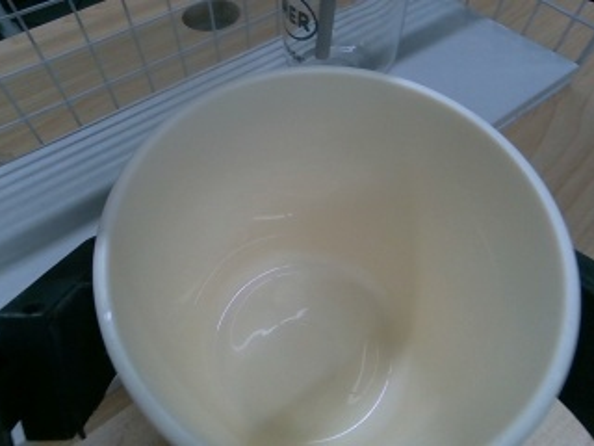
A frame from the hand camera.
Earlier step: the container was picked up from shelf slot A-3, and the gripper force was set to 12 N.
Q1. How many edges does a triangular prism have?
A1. A triangular prism has nine edges.

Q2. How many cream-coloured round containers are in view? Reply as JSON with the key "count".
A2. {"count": 1}

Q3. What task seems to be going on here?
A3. The gripper seems to be holding or about to grasp a round container.

Q4. Depth to the cup located at column 327, row 270, please.
A4. Approx. 13.8 cm

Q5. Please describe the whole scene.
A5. A glossy cream-coloured round container fills most of the view, seen from above, with dark gripper parts on either side of it. Behind it are a clear container with dark lettering, a pale grey ridged surface and a wire mesh. Light wood-coloured surfaces show around and beyond them.

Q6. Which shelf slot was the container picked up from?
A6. Slot A-3

Q7. How far apart are the spot at column 249, row 246 and the cup located at column 327, row 270 in real space, point to point?
A7. Approx. 2.9 cm

